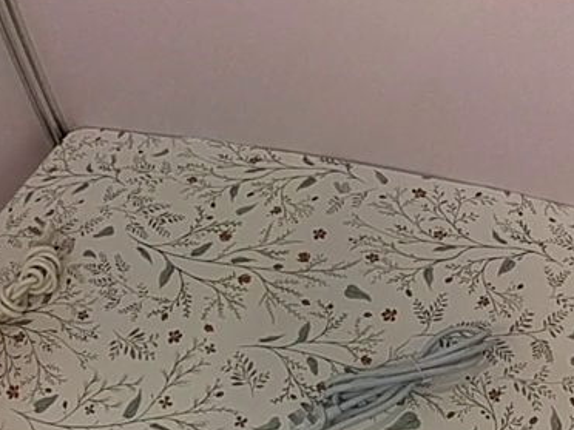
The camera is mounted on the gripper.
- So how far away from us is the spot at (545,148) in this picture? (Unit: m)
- 0.594 m.
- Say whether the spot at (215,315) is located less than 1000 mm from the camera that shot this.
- Yes.
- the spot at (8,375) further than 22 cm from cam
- Yes.
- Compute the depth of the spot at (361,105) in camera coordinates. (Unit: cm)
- 65.9 cm.
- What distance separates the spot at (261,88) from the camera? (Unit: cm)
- 69.5 cm.
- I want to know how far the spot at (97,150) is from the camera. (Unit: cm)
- 82.5 cm.
